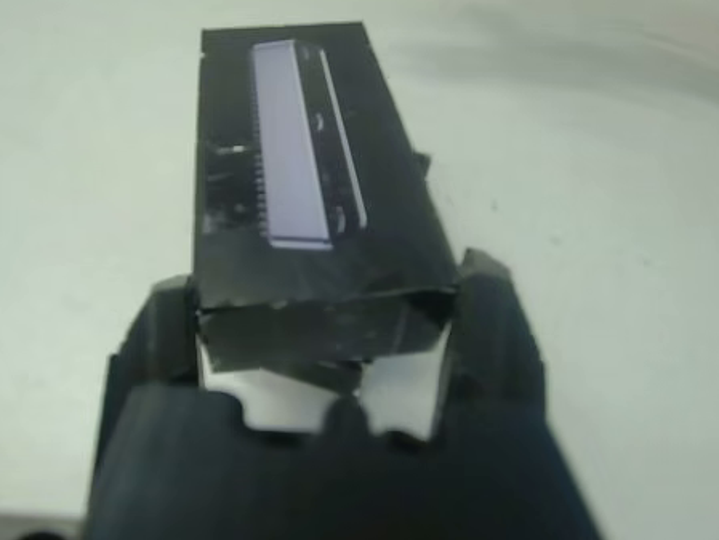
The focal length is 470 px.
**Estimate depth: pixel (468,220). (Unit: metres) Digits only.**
0.220

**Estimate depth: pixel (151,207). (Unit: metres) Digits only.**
0.194

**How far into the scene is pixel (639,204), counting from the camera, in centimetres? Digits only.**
24.5

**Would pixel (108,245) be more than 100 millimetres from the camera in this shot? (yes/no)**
yes

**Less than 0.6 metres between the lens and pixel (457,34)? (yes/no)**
yes

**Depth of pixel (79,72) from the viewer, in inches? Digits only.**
10.0

